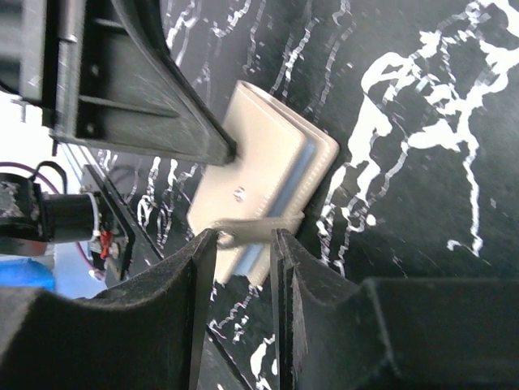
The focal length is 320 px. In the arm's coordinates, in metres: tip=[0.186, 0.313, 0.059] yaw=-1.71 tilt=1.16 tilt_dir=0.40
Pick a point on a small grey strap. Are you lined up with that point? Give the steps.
Small grey strap: pixel (253, 227)
Where the gripper would land if lowered straight down: (242, 234)
Offset right in the picture ≈ 0.000 m
Offset up in the picture ≈ 0.003 m
Picture right, in the arm's axes = (cos(yaw), sin(yaw)) = (cos(-1.71), sin(-1.71)) = (-0.139, -0.990)
Picture up, in the arm's axes = (-sin(yaw), cos(yaw)) = (0.990, -0.139)
Move = offset right · picture right + offset up · picture up = 0.000 · (-0.139, -0.990) + 0.003 · (0.990, -0.139) = (0.003, 0.000) m
Goal = tip + move = (0.186, 0.313) + (0.003, 0.000) = (0.189, 0.313) m
Length of the move = √(0.003² + 0.000²) = 0.003 m
Lined up (within 0.02 m)? 0.003 < 0.02, so yes
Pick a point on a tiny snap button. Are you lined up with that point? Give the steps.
Tiny snap button: pixel (237, 193)
Where the gripper would land if lowered straight down: (242, 234)
Offset right in the picture ≈ -0.028 m
Offset up in the picture ≈ 0.020 m
Picture right, in the arm's axes = (cos(yaw), sin(yaw)) = (cos(-1.71), sin(-1.71)) = (-0.139, -0.990)
Picture up, in the arm's axes = (-sin(yaw), cos(yaw)) = (0.990, -0.139)
Move = offset right · picture right + offset up · picture up = -0.028 · (-0.139, -0.990) + 0.020 · (0.990, -0.139) = (0.024, 0.025) m
Goal = tip + move = (0.186, 0.313) + (0.024, 0.025) = (0.210, 0.338) m
Length of the move = √(0.024² + 0.025²) = 0.035 m
Lined up (within 0.02 m)? 0.035 ≥ 0.02, so no
